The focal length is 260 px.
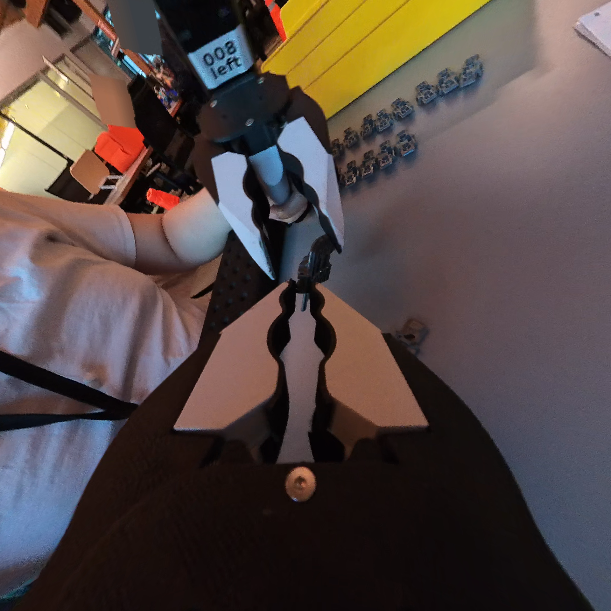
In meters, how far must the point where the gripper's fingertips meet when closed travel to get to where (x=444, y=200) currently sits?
0.135

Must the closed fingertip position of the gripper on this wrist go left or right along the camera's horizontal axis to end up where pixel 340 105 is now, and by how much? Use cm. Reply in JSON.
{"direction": "right", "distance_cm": 5.0}

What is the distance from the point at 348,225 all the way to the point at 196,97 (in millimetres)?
3466

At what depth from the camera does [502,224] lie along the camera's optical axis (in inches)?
6.41

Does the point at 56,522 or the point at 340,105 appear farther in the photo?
the point at 340,105

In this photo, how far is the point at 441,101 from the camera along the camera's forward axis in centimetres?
24.7

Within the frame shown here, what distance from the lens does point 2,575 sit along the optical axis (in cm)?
21.0

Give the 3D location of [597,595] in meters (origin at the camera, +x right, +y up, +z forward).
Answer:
(0.101, -0.100, 0.089)

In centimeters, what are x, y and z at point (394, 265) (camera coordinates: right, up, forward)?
(6.9, 3.1, 19.8)

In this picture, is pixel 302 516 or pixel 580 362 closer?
pixel 302 516

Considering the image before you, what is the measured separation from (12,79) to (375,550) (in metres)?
7.191

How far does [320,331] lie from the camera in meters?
0.105

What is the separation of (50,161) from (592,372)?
656.8 cm

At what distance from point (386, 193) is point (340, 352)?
20.2 cm

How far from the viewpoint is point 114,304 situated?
0.307m

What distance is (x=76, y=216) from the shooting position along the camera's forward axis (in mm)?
338

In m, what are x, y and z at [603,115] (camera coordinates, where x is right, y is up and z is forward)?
(0.180, 0.115, 0.155)

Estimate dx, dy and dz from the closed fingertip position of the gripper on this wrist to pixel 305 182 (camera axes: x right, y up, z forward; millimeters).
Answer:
(1, 64, 9)

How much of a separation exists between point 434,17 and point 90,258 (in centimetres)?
48.1

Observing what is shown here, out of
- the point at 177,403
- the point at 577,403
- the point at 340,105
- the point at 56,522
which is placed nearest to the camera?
the point at 177,403

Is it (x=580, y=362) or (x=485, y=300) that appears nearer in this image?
(x=580, y=362)

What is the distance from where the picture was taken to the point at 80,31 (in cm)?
470.6

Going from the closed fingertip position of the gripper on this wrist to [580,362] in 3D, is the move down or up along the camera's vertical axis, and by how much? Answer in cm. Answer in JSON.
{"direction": "down", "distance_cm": 3.9}

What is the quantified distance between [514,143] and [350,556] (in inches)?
9.96

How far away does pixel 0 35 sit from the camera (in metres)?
4.045

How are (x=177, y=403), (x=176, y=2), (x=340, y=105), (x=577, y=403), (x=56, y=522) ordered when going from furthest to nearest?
(x=340, y=105), (x=56, y=522), (x=176, y=2), (x=577, y=403), (x=177, y=403)

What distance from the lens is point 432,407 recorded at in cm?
6.9
